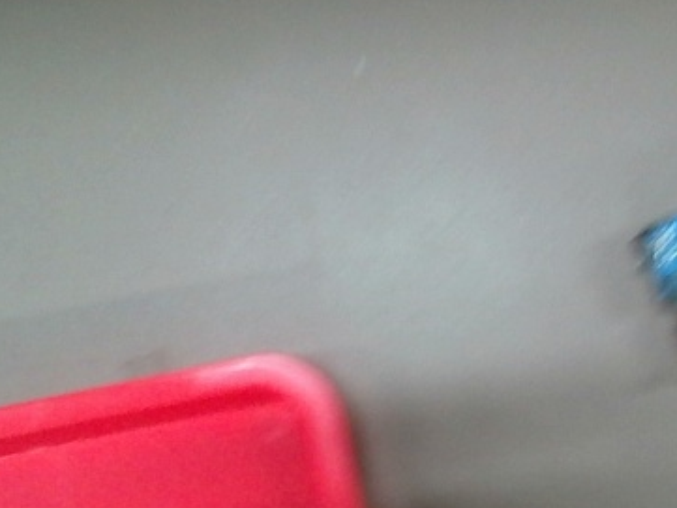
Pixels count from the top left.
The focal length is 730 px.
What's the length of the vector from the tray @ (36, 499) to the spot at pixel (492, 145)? Just about 11.0 inches.
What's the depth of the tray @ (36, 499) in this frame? Somewhere near 14.2 inches.
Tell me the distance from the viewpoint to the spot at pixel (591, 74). Looks like 13.7 inches.
